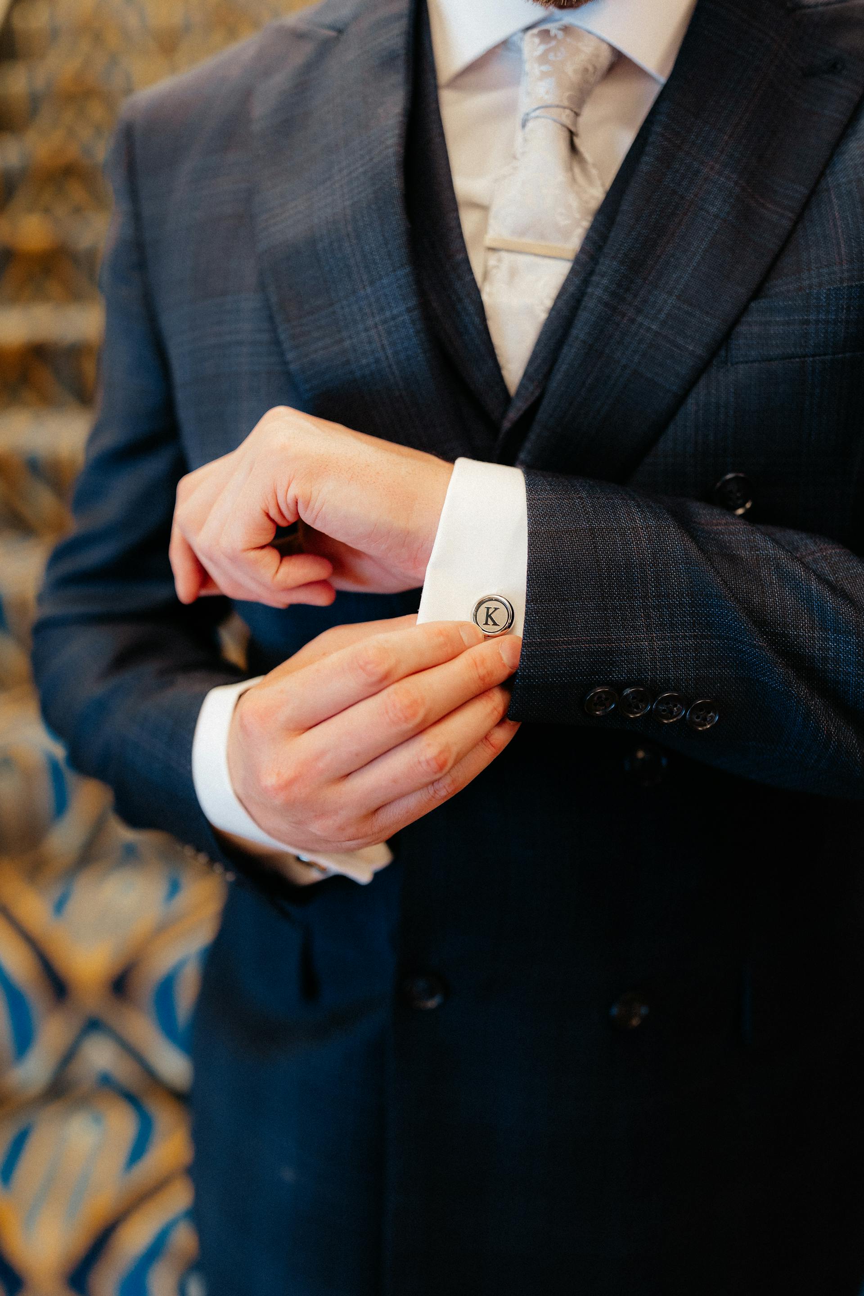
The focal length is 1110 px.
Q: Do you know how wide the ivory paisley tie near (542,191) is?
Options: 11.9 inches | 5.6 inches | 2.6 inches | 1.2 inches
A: 2.6 inches
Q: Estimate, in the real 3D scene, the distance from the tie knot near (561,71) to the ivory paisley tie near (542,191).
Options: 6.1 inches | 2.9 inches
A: 2.9 inches
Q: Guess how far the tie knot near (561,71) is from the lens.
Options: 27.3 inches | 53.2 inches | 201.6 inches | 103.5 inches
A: 27.3 inches
